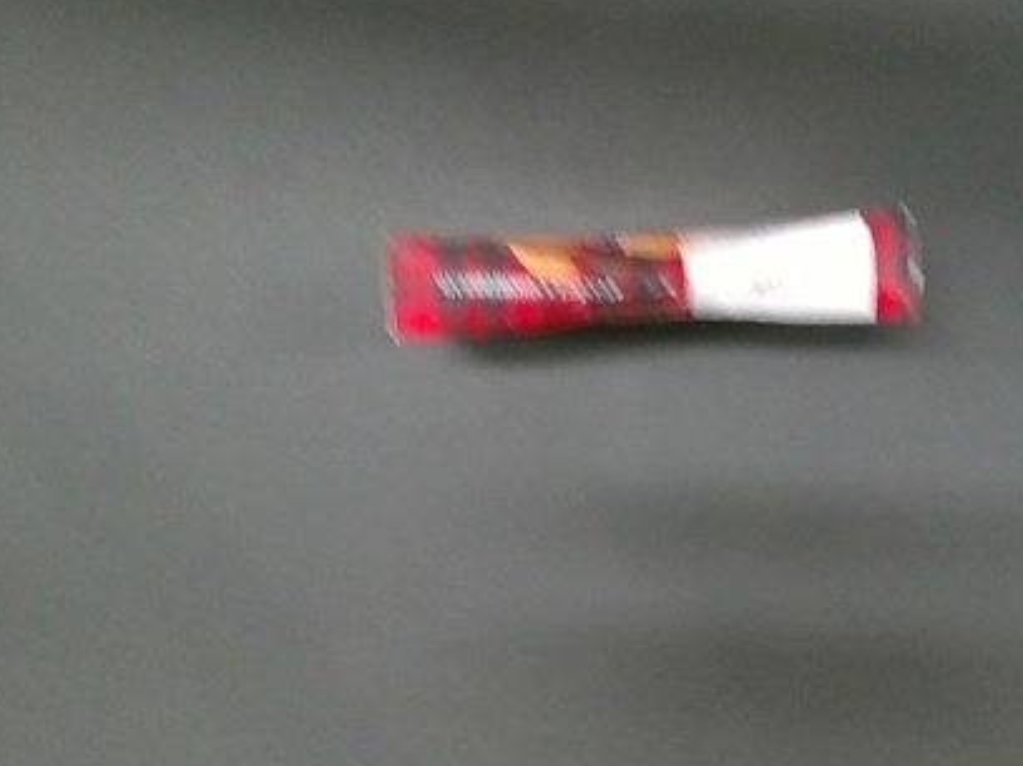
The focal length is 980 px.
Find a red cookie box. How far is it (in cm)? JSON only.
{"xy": [654, 280], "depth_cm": 38.6}
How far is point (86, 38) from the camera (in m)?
0.478
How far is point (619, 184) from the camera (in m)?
0.483
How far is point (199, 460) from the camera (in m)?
0.508
